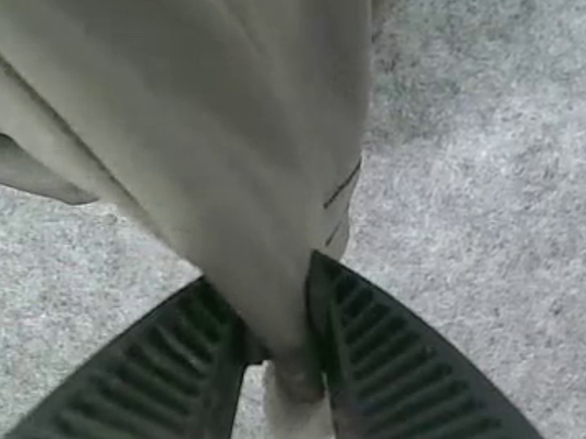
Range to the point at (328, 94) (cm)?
16.5cm

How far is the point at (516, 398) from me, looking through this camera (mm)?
256mm

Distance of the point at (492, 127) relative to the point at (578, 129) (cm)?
2.4cm

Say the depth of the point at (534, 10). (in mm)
187mm

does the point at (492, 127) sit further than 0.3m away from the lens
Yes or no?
no

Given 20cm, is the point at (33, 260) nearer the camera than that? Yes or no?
no

